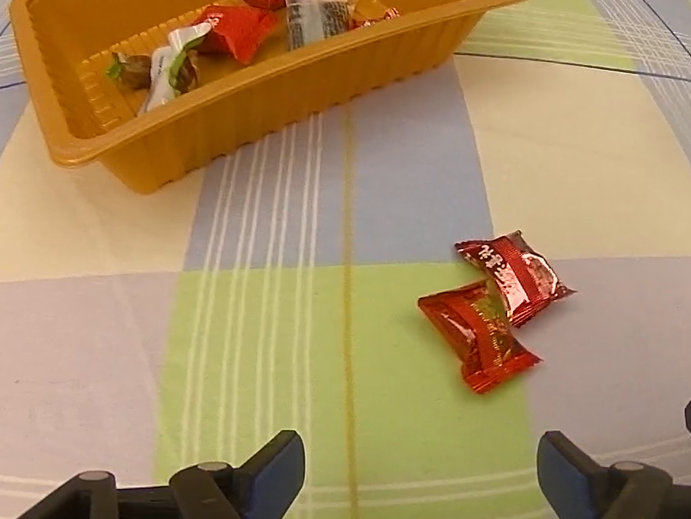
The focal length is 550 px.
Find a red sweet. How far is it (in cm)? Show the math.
Position in the image: (466, 316)
Edge pixels: (453, 290), (507, 379)
Size in pixels = sqrt((507 - 453)**2 + (379 - 290)**2) = 104 px
True size ~ 4.3 cm
Depth = focal length * true size / size in pixels = 550 * 4.3 / 104 = 22.7 cm
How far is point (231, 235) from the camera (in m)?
0.246
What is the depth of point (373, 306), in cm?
23.7
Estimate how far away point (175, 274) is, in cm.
23.2
